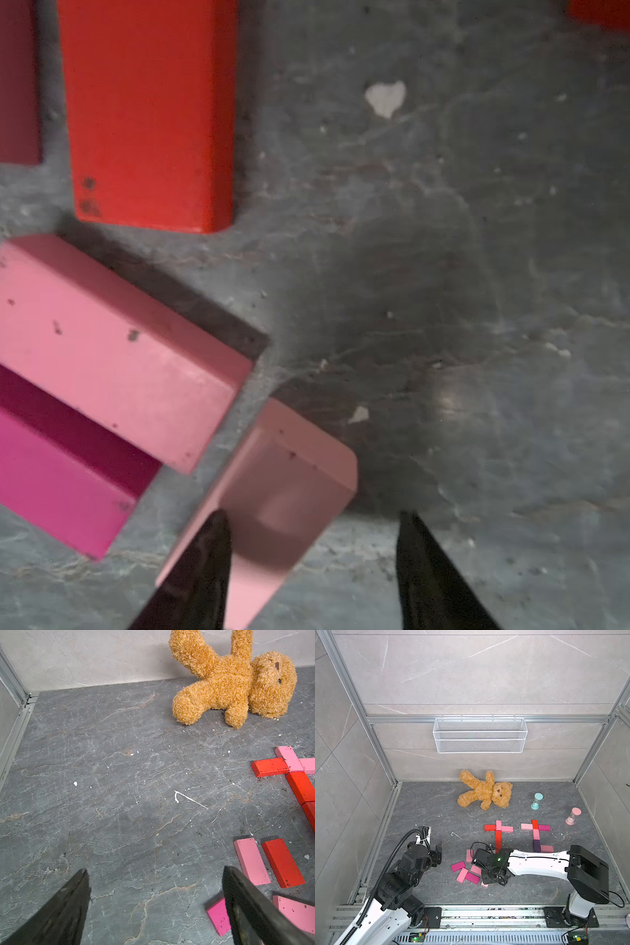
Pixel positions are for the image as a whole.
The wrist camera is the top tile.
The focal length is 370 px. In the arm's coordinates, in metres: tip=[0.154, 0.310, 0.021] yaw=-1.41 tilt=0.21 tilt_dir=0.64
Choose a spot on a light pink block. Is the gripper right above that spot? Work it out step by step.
Light pink block: at (290, 488)
Where the gripper would land: (322, 519)
Offset right in the picture ≈ -0.009 m
Offset up in the picture ≈ 0.009 m
Picture right, in the arm's axes = (cos(yaw), sin(yaw)) = (cos(-1.41), sin(-1.41)) = (0.160, -0.987)
Picture up, in the arm's axes = (-sin(yaw), cos(yaw)) = (0.987, 0.160)
Move = offset right × picture right + offset up × picture up = -0.009 × (0.160, -0.987) + 0.009 × (0.987, 0.160) = (0.007, 0.010) m
Target = tip + move = (0.154, 0.310) + (0.007, 0.010) = (0.161, 0.320) m
Distance to move = √(0.007² + 0.010²) = 0.012 m
Lined up (within 0.02 m)? 0.012 < 0.02, so yes
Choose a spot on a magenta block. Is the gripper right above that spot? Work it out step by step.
Magenta block: at (29, 454)
Where the gripper would land: (322, 519)
Offset right in the picture ≈ -0.081 m
Offset up in the picture ≈ 0.013 m
Picture right, in the arm's axes = (cos(yaw), sin(yaw)) = (cos(-1.41), sin(-1.41)) = (0.160, -0.987)
Picture up, in the arm's axes = (-sin(yaw), cos(yaw)) = (0.987, 0.160)
Move = offset right × picture right + offset up × picture up = -0.081 × (0.160, -0.987) + 0.013 × (0.987, 0.160) = (0.000, 0.082) m
Target = tip + move = (0.154, 0.310) + (0.000, 0.082) = (0.154, 0.392) m
Distance to move = √(0.000² + 0.082²) = 0.082 m
Lined up (within 0.02 m)? 0.082 ≥ 0.02, so no
